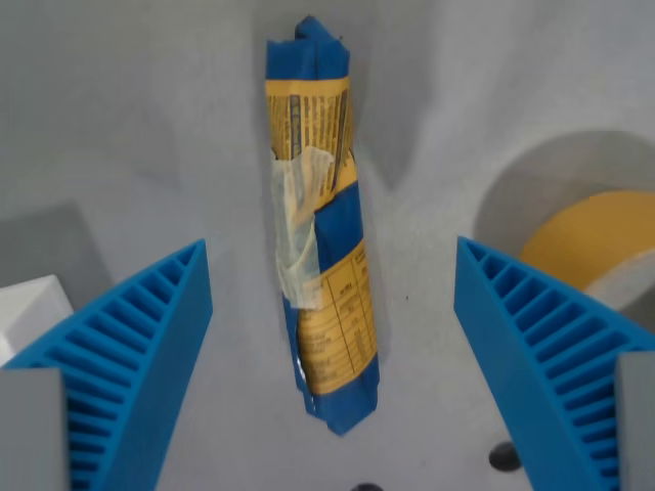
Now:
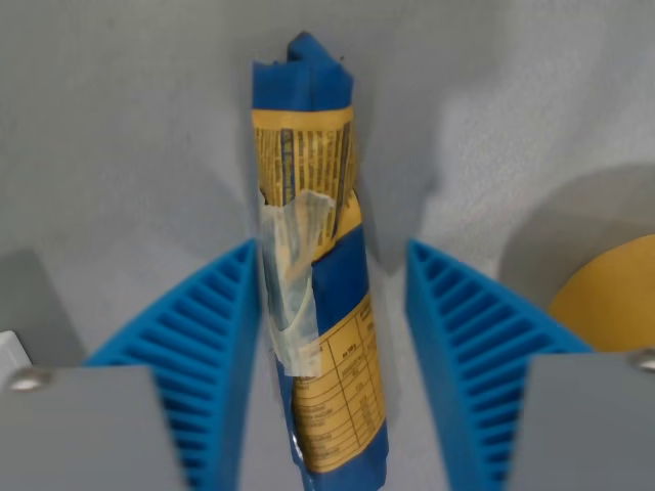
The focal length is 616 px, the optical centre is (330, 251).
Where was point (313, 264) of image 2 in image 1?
[316, 212]
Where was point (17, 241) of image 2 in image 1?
[61, 196]
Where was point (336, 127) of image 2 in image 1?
[335, 93]
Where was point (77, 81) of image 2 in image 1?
[115, 56]
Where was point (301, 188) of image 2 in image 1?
[306, 145]
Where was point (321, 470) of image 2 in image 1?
[321, 391]
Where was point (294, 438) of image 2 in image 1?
[298, 362]
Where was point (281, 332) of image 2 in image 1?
[288, 270]
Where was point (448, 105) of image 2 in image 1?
[432, 79]
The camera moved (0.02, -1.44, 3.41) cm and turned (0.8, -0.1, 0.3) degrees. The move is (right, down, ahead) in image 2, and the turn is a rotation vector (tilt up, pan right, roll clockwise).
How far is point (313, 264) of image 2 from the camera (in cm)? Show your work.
Same point in image 1: (316, 212)
Lens distortion: small
Corrected for the turn = (316, 212) rotated by (-0.8, 0.1, -0.3) degrees = (317, 221)
Parallax in y = 221 − 264 = -43 px
Pixels from centre = 221 − 251 = -30 px
Depth = (focal length × move down − pixels from centre × move ahead) / parallax = (616 × (-1.44) − (-30) × 3.41) / (-43) = (-887.04 − (-102.3)) / (-43) = -784.74 / (-43) = 18.2 cm
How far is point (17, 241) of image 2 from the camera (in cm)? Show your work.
Same point in image 1: (61, 196)
Lens distortion: small
Corrected for the turn = (61, 196) rotated by (-0.8, 0.1, -0.3) degrees = (62, 206)
Parallax in x = 62 − 17 = 45 px
Pixels from centre = 62 − 330 = -268 px
Depth = (focal length × move right − pixels from centre × move ahead) / parallax = (616 × 0.02 − (-268) × 3.41) / 45 = (12.32 − (-913.88)) / 45 = 926.2 / 45 = 20.6 cm
